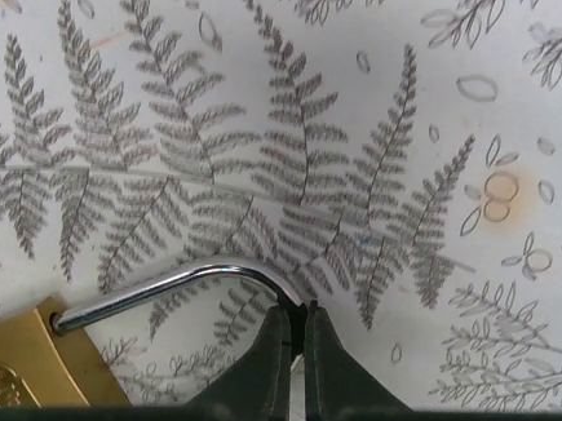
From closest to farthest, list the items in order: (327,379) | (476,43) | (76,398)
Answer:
(327,379) → (476,43) → (76,398)

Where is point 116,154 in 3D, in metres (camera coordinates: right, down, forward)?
(-0.045, -0.015, 0.144)

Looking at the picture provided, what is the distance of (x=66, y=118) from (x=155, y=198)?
32 mm

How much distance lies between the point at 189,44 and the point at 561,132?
0.10 meters

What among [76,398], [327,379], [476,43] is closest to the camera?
[327,379]

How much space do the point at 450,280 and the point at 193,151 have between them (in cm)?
8.1

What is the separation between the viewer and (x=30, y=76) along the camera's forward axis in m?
0.14

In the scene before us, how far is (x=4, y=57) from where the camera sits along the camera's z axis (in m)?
0.14

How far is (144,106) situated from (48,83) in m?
0.03

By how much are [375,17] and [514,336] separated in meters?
0.10

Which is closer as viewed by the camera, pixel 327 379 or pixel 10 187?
pixel 327 379

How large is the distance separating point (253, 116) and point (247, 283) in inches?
1.87

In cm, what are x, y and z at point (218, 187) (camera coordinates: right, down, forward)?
(-1.7, -0.6, 14.3)

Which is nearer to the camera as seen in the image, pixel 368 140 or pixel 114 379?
pixel 368 140

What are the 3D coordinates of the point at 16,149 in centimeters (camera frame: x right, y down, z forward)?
(-7.4, -1.7, 14.7)

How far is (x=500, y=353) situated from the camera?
14.5 centimetres

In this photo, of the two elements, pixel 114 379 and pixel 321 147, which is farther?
pixel 114 379

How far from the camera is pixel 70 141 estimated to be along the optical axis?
14.5 centimetres

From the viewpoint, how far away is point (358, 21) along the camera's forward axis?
0.420ft

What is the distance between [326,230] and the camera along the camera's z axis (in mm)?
142

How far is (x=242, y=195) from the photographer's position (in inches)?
5.62

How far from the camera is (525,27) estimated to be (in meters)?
0.12

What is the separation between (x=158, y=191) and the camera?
0.14 m
